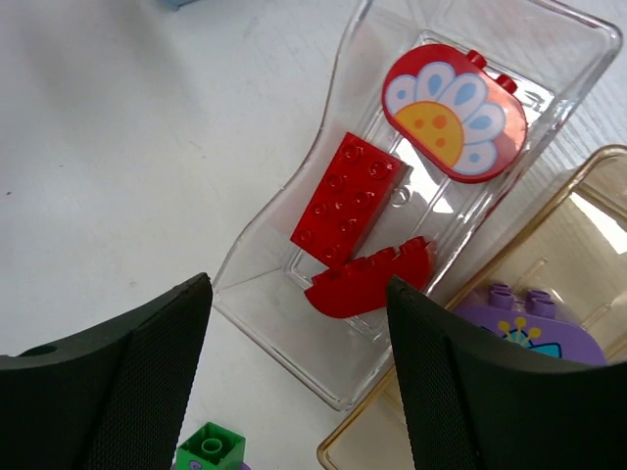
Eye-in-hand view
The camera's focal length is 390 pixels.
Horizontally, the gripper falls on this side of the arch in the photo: left
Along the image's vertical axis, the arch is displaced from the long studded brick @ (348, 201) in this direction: down.
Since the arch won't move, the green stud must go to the right in the image to meet it.
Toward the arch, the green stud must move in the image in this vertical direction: up.
